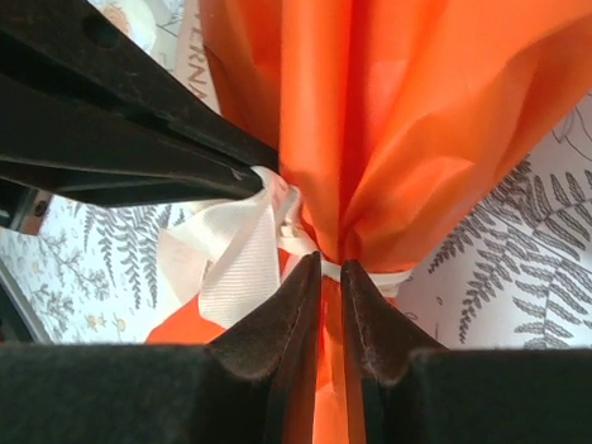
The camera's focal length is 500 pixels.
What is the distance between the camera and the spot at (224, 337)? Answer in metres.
~0.089 metres
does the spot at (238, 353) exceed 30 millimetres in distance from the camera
yes
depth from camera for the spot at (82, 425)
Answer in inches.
~1.3 inches
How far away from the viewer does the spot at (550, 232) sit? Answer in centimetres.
~15.8 centimetres
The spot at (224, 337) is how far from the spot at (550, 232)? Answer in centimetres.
~11.9 centimetres
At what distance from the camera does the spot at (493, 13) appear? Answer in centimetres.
~10.1 centimetres
